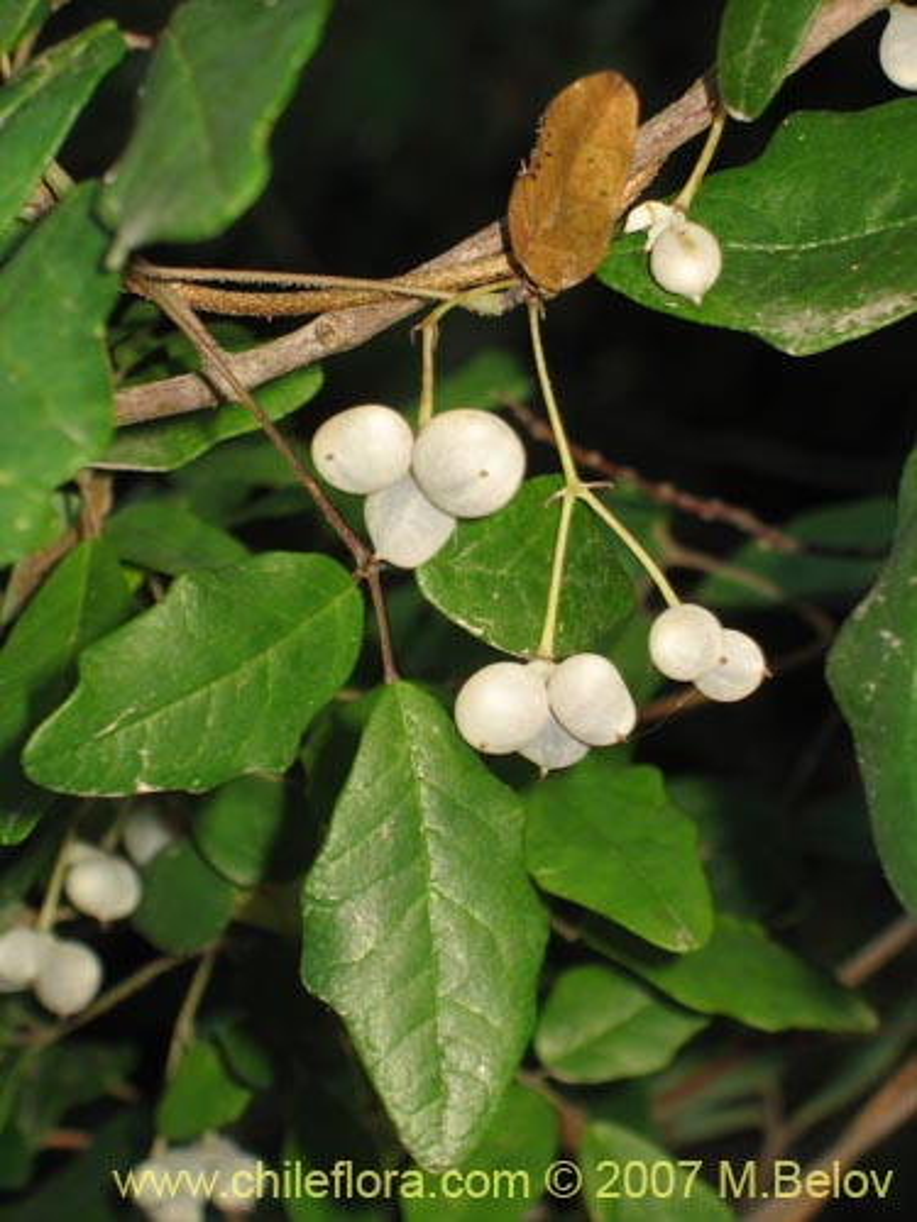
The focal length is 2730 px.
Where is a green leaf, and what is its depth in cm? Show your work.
Position in the image: (426, 925)
Opposite edges: (402, 685), (446, 1164)
Size in the image = sqrt((446 - 402)^2 + (1164 - 685)^2) = 481 px
Real size: about 3.3 cm
Distance = focal length * real size / size in the image = 2730 * 3.3 / 481 = 18.7 cm
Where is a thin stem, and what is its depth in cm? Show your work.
Position in the image: (556, 575)
Opposite edges: (544, 656), (568, 490)
Size in the image = sqrt((568 - 544)^2 + (656 - 490)^2) = 168 px
Real size: about 1.2 cm
Distance = focal length * real size / size in the image = 2730 * 1.2 / 168 = 19.5 cm
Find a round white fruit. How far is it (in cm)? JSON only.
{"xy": [468, 463], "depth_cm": 18.0}
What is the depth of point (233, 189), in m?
0.149
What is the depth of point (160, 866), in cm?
24.4
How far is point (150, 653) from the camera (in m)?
0.182
